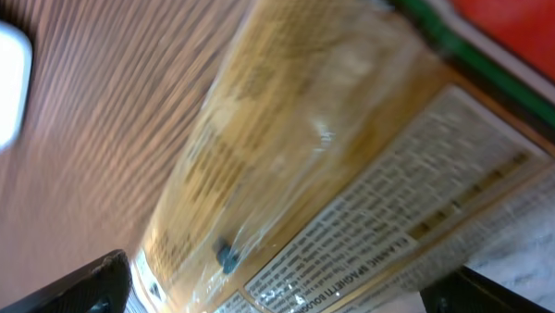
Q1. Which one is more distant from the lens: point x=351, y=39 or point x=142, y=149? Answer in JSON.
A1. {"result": "point x=142, y=149"}

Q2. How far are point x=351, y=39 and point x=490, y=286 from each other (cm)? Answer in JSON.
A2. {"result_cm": 7.1}

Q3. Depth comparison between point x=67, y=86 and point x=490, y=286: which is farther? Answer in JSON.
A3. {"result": "point x=67, y=86"}

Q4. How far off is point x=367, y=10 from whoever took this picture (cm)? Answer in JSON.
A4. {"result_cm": 8.1}

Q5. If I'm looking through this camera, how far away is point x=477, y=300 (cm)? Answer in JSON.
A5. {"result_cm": 7.0}

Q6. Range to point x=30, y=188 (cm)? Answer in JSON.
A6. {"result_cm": 19.1}

